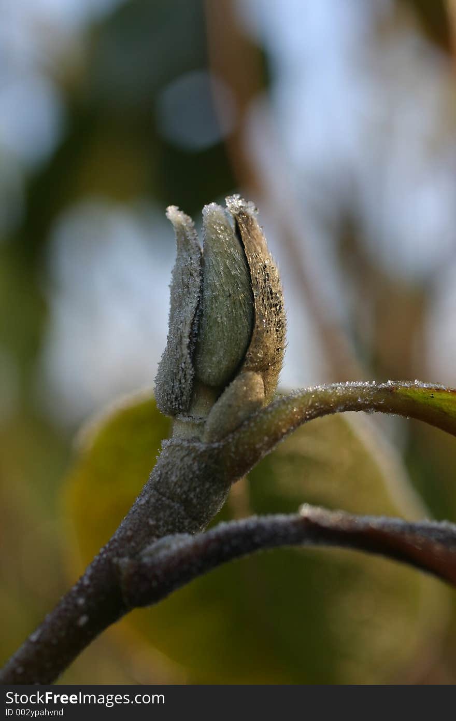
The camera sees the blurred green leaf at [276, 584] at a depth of 0.164 m.
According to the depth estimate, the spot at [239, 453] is 0.109 m from the camera.
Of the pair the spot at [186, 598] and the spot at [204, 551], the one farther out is the spot at [186, 598].
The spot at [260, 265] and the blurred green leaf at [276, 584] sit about 0.067 m from each other.
